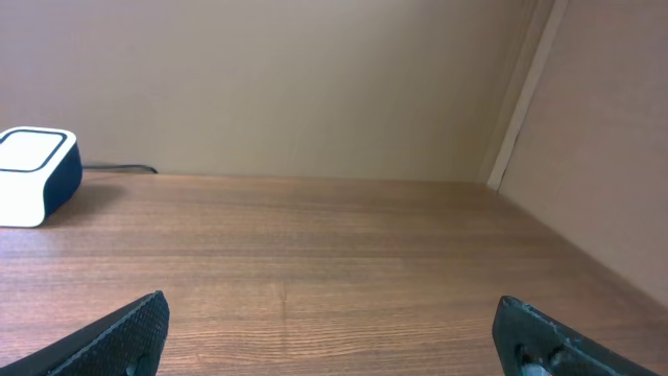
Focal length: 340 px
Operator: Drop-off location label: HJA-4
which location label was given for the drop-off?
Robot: The drop-off location label is HJA-4.
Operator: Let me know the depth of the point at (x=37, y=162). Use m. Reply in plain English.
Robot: Approximately 0.411 metres.
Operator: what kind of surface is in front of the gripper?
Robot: a brown wood-grain surface
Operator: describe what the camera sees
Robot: A mostly empty brown wood-look surface stretches back to a plain beige wall, with another plain upright surface on the right. A white and dark blue device-like object with rounded corners sits at the left edge, with a dark cable visible behind it. Two dark gripper fingertips poke in at the bottom corners.
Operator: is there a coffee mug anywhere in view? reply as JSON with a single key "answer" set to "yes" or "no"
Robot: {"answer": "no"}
